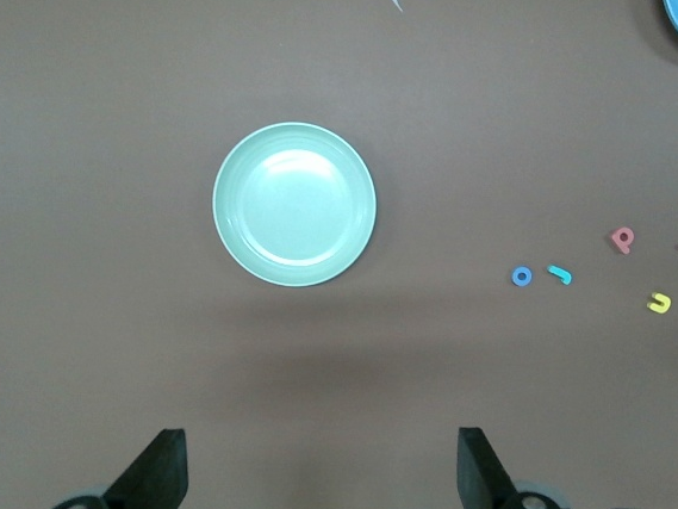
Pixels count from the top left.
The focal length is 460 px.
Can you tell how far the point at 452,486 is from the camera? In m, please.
0.632 metres from the camera.
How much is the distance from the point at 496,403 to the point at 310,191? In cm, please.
About 37.6 centimetres apart.
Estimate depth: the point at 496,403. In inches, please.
24.2 inches or so.
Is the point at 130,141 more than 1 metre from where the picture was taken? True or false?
false
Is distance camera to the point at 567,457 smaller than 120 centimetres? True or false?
true
